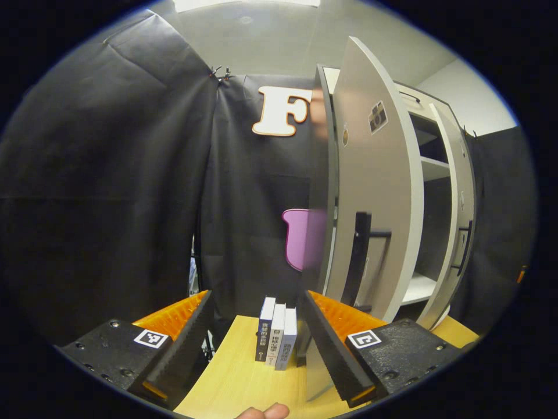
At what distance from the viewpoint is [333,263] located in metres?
0.36

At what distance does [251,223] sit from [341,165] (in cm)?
48.1

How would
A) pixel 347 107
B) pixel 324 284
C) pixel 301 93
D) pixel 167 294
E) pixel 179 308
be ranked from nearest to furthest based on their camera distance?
pixel 179 308 < pixel 347 107 < pixel 324 284 < pixel 167 294 < pixel 301 93

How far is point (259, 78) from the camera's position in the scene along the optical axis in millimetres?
690

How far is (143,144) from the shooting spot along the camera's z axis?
33.8cm

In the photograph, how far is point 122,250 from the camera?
299mm

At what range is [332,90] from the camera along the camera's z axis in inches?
14.64

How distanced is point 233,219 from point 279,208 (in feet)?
0.62

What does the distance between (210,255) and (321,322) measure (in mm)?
680

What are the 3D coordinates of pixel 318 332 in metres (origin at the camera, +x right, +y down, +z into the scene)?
(0.028, 0.088, 0.092)

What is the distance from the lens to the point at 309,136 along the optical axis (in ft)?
2.30

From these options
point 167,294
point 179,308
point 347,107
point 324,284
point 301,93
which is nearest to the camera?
point 179,308

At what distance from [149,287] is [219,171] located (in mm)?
538

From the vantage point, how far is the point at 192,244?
61.8 cm

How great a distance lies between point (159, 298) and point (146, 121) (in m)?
0.57

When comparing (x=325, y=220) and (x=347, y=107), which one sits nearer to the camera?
(x=347, y=107)

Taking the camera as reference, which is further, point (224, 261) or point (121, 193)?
point (224, 261)

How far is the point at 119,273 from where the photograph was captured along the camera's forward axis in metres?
0.28

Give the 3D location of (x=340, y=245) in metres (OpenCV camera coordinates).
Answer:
(0.119, 0.076, 0.336)

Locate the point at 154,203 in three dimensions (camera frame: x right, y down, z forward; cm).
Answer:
(-32.1, -1.8, 40.5)

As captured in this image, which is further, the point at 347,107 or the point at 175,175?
the point at 175,175

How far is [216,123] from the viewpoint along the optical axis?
680 millimetres

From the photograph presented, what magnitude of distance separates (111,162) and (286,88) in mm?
781
